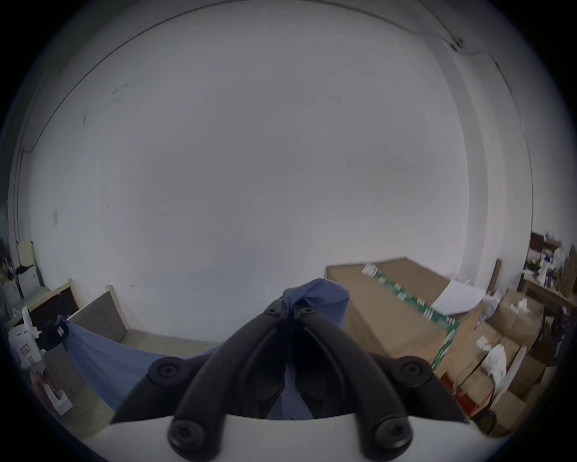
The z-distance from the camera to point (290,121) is 29.0 in.
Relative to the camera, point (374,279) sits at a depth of 28.0 in.
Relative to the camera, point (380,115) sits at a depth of 29.9 in.
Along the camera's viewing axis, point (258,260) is 33.0 in out.
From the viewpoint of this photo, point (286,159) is 30.3 in away.
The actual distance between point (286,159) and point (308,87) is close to 17.6 in.
